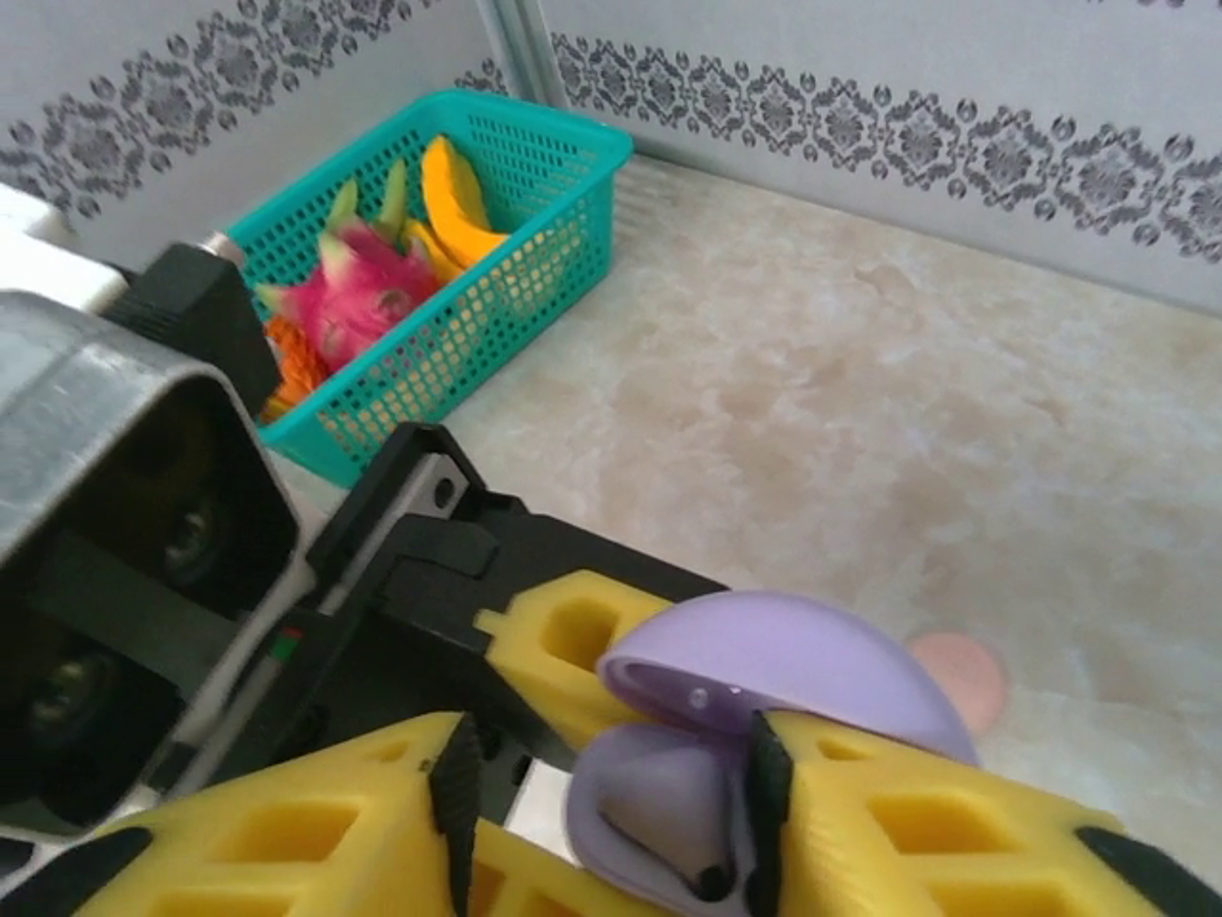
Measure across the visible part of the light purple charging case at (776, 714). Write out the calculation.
Physical size ≈ 4.7 cm
Edge pixels: (575, 849), (890, 639)
Size in pixels = √((890 − 575)² + (849 − 639)²) = 379 px
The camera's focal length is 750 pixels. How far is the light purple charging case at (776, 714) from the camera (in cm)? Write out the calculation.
Depth = focal length × physical size / size in pixels = 750 × 4.7 / 379 = 9.3 cm
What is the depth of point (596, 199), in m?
0.546
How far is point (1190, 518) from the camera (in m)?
0.381
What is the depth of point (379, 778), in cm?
7.2
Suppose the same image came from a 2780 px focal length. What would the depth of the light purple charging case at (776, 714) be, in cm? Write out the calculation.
Depth = focal length × physical size / size in pixels = 2780 × 4.7 / 379 = 34.5 cm
